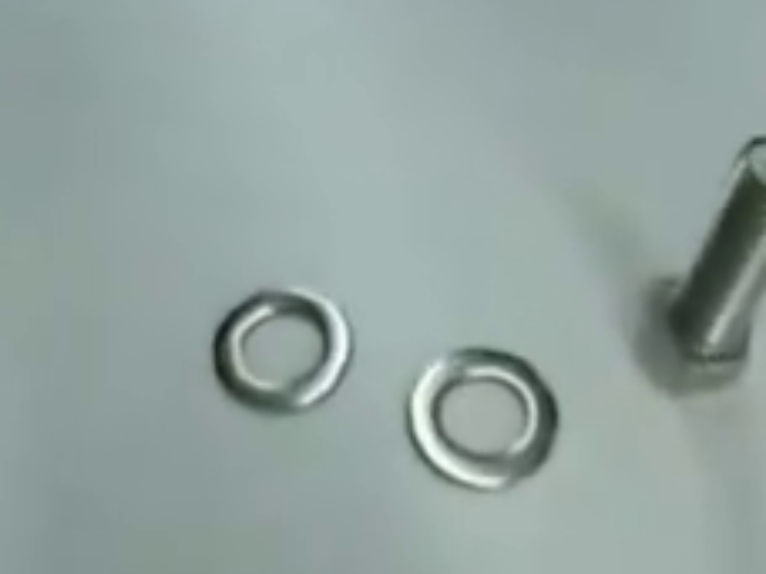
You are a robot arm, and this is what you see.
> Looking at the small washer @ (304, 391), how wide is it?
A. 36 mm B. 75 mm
A.
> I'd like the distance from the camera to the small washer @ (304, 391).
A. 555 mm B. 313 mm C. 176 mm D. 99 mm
C.
